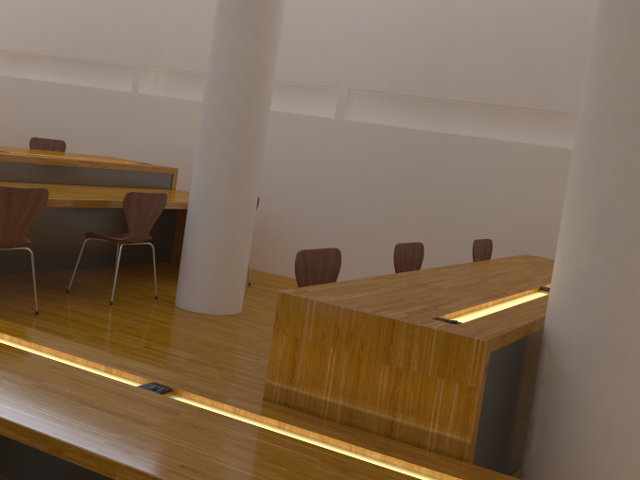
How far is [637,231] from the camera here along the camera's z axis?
2.73 metres

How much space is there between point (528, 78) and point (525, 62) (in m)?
0.13

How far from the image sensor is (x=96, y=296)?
5351mm

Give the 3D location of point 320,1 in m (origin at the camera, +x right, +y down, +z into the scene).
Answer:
(0.01, -2.00, 6.95)

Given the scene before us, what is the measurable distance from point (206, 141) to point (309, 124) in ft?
6.43

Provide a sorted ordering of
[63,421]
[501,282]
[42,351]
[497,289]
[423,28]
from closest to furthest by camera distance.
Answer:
[63,421], [42,351], [497,289], [501,282], [423,28]

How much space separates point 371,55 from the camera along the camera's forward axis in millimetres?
6736

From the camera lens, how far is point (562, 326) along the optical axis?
9.46ft

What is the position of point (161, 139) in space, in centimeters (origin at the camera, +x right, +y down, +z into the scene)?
(-146, -93, 781)

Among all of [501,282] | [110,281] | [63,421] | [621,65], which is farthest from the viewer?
[110,281]

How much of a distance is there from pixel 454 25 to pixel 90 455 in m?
4.95

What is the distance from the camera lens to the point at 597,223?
2.79 metres

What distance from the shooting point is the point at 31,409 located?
8.32ft

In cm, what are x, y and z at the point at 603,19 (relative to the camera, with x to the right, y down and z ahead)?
(98, -76, 281)

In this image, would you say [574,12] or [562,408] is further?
[574,12]

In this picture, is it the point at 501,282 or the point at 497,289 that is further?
the point at 501,282

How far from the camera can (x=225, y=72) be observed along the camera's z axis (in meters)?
5.13

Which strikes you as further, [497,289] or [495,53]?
[495,53]

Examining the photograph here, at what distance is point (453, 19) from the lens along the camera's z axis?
21.0 ft

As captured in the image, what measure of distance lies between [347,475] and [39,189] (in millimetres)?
2820

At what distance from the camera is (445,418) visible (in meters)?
2.62

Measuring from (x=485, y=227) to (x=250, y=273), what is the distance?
2026 millimetres

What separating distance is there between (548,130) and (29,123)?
5237mm
